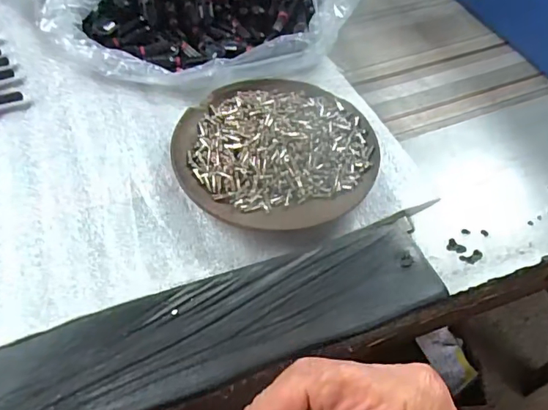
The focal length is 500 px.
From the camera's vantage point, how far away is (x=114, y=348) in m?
0.219

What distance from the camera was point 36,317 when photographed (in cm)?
22.7

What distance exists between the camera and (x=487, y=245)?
273mm

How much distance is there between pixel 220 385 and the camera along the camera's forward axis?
0.216 meters

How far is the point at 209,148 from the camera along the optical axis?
285 mm

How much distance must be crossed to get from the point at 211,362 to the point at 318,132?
13.8 cm

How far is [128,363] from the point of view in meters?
0.216

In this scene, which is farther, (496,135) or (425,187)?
(496,135)

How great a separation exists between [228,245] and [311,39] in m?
0.161

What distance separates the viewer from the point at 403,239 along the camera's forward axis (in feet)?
0.838

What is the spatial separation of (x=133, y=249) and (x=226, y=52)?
6.23 inches

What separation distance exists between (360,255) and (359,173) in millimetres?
52

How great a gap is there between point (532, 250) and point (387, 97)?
137mm

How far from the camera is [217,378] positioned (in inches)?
8.50

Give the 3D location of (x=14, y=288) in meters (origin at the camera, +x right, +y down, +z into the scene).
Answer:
(-0.124, 0.040, 0.239)

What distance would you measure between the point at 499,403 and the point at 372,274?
2.457 ft

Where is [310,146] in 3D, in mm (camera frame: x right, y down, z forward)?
(20, -32, 278)

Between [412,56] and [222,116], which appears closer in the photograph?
[222,116]

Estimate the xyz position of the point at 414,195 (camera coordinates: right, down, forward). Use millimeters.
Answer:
(81, -6, 289)

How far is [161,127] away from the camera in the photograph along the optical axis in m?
0.306

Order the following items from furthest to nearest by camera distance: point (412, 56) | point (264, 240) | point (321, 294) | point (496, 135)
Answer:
1. point (412, 56)
2. point (496, 135)
3. point (264, 240)
4. point (321, 294)

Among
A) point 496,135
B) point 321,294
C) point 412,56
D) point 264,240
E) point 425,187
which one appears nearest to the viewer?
point 321,294

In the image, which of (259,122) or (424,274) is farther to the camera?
(259,122)
